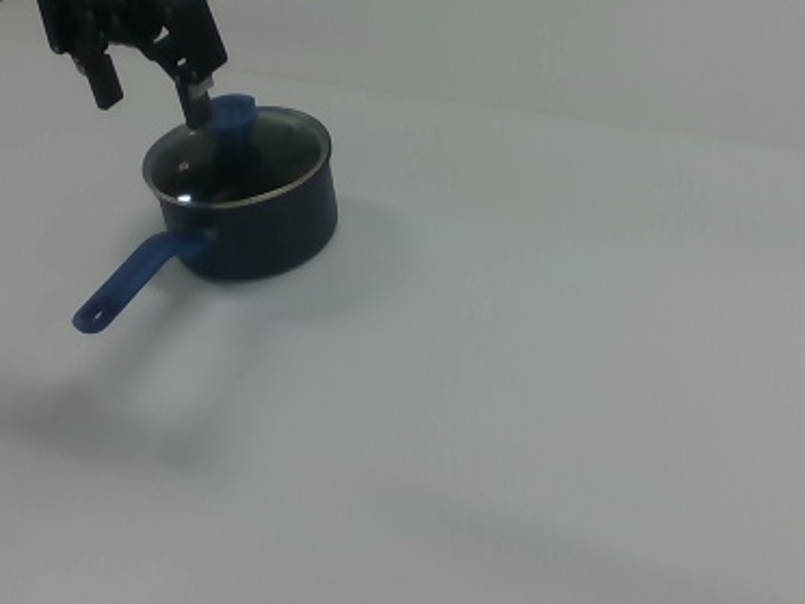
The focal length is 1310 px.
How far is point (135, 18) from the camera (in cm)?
88.1
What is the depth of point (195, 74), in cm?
87.3
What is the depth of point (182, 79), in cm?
88.6
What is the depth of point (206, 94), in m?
0.90
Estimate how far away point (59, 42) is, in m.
0.95
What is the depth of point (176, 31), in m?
0.86
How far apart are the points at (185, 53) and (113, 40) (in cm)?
7.0
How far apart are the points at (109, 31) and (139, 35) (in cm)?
3.8
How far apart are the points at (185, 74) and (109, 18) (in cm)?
6.3
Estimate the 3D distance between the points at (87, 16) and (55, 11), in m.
0.05
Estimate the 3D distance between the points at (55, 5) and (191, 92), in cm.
12.1
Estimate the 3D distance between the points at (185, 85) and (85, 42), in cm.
8.3
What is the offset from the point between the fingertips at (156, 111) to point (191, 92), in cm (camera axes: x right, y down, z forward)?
3.2, -1.2, -5.0
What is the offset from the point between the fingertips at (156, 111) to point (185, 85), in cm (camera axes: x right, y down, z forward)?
2.7, -1.6, -5.1
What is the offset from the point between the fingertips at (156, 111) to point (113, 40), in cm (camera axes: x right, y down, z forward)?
-2.4, -4.8, -3.7
